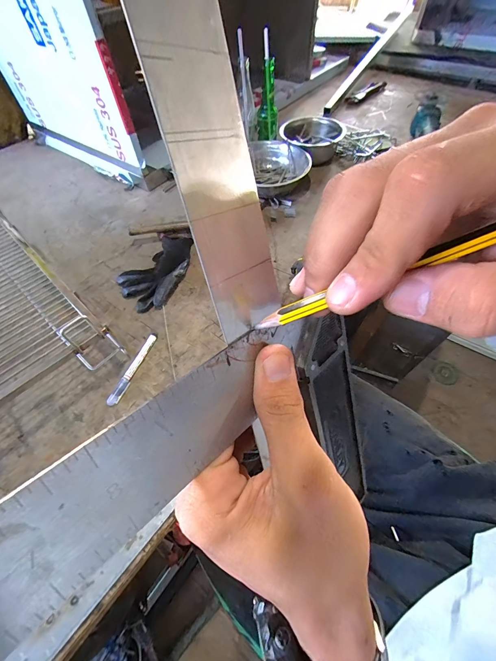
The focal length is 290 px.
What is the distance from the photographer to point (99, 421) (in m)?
0.451

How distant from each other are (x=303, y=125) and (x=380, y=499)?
978 millimetres

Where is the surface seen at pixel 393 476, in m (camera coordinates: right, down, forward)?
(0.215, 0.215, 0.430)

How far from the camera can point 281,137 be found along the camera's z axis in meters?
0.826

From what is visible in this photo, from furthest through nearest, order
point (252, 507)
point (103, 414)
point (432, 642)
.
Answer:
1. point (103, 414)
2. point (432, 642)
3. point (252, 507)

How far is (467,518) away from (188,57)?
51.7cm

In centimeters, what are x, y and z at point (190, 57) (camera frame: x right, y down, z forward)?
(-1.9, -9.0, 9.6)

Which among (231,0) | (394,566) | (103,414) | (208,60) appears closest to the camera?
(208,60)

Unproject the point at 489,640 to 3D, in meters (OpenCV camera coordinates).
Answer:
(0.210, 0.270, 0.254)

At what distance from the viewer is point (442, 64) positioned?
1.284 meters

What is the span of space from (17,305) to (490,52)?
206.7cm

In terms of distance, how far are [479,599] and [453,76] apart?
180.7 cm

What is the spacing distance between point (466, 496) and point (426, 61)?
1.760 meters

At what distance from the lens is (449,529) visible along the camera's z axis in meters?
0.372

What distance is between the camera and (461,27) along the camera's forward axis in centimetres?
141.5

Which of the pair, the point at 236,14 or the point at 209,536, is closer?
the point at 209,536

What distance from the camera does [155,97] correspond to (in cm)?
9.2

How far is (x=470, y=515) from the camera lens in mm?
370

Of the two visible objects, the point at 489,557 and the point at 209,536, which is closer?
the point at 209,536

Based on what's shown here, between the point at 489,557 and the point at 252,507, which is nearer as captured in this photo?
the point at 252,507

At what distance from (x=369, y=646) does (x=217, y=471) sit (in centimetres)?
10.0

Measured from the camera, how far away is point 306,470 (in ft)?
0.383

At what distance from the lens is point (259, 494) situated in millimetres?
127
